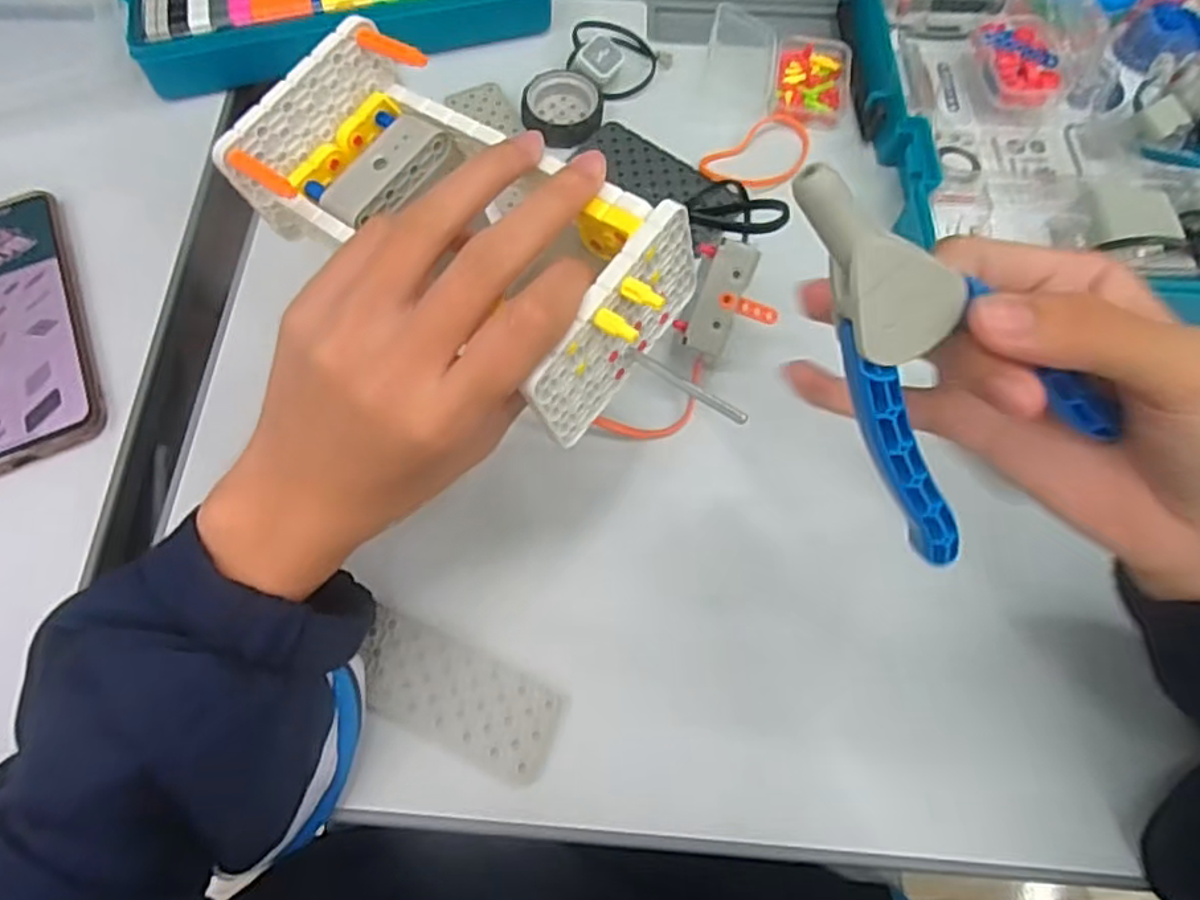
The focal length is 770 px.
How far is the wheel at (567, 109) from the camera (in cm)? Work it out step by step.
Endpoints: (520, 109), (603, 109)
Actual span ≈ 5.0 cm
Apparent span = 603 − 520 = 83 px
Distance from the camera = focal length × actual span / apparent span = 770 × 5.0 / 83 = 46.4 cm
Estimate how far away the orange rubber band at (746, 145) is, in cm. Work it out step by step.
Endpoints: (710, 179), (801, 120)
Actual span ≈ 6.5 cm
Apparent span = √((801 − 710)² + (179 − 120)²) = 108 px
Distance from the camera = focal length × actual span / apparent span = 770 × 6.5 / 108 = 46.3 cm
